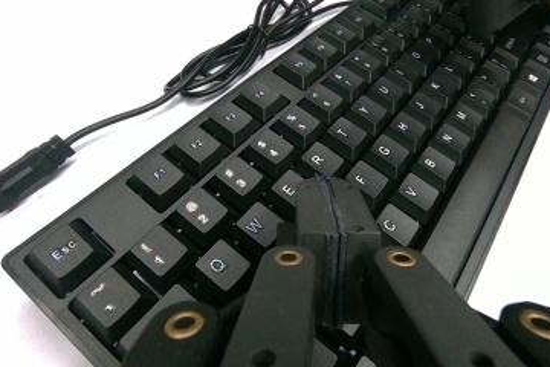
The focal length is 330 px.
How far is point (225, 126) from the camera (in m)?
0.14
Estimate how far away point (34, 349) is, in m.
0.11
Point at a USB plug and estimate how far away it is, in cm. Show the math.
Position in the image: (0, 190)
Opposite edges: (7, 167), (24, 192)
Apparent size = sqrt((24 - 7)^2 + (192 - 167)^2) = 30 px
True size: about 1.2 cm
Distance from the camera = focal length * true size / apparent size = 330 * 1.2 / 30 = 13.2 cm
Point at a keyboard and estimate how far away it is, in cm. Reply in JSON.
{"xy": [399, 104], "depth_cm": 16.3}
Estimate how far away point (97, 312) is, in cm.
9.5
